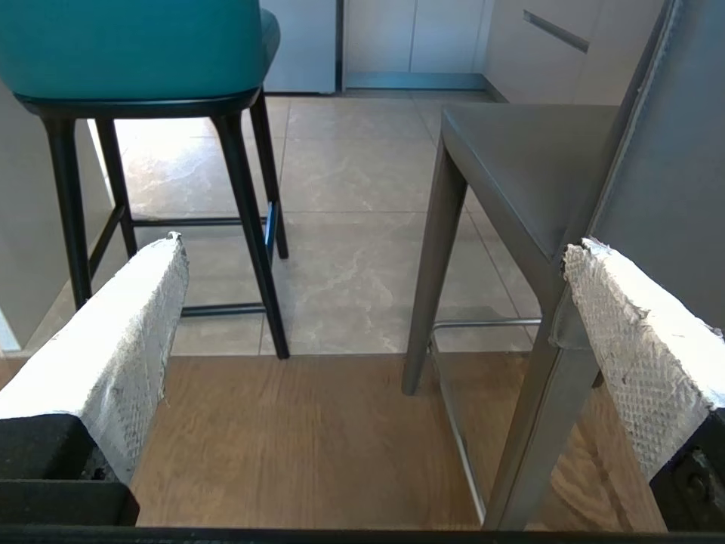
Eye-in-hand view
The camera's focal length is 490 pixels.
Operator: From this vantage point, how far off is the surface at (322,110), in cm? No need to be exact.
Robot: The surface at (322,110) sits about 221 centimetres away.
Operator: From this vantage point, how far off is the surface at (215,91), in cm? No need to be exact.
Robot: The surface at (215,91) sits about 69 centimetres away.
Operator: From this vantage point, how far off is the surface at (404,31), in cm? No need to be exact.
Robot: The surface at (404,31) sits about 229 centimetres away.
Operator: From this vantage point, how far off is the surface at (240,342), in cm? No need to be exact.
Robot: The surface at (240,342) sits about 105 centimetres away.
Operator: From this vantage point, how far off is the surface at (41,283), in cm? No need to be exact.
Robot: The surface at (41,283) sits about 107 centimetres away.
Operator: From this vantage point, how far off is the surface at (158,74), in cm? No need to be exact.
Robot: The surface at (158,74) sits about 65 centimetres away.
